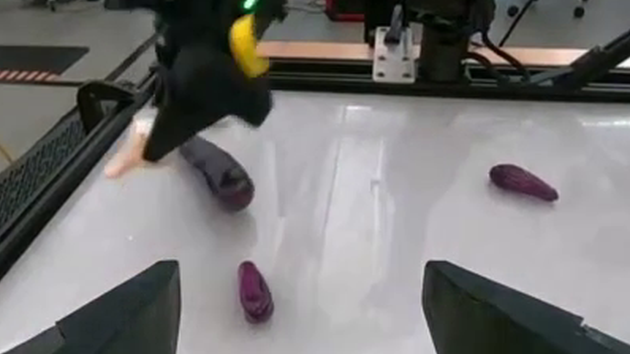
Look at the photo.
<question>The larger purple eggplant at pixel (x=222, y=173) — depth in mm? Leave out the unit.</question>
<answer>451</answer>
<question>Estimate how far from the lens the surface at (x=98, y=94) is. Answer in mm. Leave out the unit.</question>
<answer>616</answer>
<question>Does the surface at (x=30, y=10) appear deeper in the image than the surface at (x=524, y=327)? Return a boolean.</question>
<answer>True</answer>
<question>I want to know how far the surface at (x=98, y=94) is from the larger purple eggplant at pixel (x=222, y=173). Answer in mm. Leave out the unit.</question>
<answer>268</answer>
